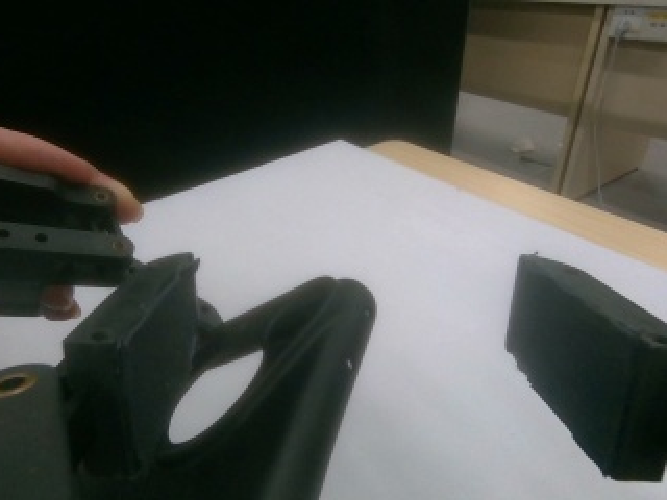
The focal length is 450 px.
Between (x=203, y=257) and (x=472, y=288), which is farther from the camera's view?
(x=203, y=257)

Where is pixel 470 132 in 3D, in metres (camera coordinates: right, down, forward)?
(0.715, -0.620, 2.418)

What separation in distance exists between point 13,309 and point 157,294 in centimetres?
11.0

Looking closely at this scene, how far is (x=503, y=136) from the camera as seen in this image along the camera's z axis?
7.598ft

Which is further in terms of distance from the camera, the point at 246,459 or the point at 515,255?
the point at 515,255

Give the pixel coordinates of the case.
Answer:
[288, 344]

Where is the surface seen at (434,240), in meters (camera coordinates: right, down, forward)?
(0.086, -0.008, 0.392)

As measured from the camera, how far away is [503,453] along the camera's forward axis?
227 millimetres

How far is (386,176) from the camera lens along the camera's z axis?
0.503m

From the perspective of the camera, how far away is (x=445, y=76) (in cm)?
136.9

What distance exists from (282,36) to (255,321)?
4.224ft

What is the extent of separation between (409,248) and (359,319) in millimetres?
288

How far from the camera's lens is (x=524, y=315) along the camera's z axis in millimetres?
97

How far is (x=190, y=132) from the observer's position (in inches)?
45.65

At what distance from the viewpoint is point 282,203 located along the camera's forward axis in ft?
1.495

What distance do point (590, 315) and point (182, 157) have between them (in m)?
1.200

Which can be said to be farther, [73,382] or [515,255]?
[515,255]

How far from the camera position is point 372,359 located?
28.2 cm
